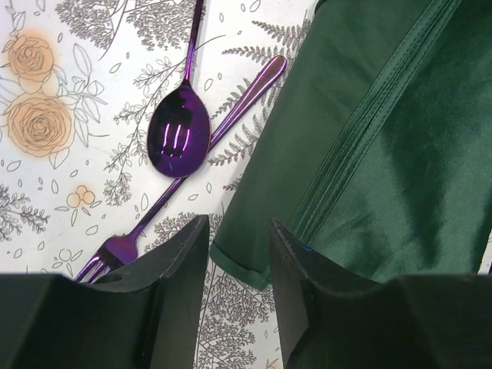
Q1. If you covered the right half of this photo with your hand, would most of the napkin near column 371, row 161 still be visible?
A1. no

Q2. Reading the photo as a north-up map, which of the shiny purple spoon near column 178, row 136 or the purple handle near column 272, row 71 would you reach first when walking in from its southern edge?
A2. the shiny purple spoon

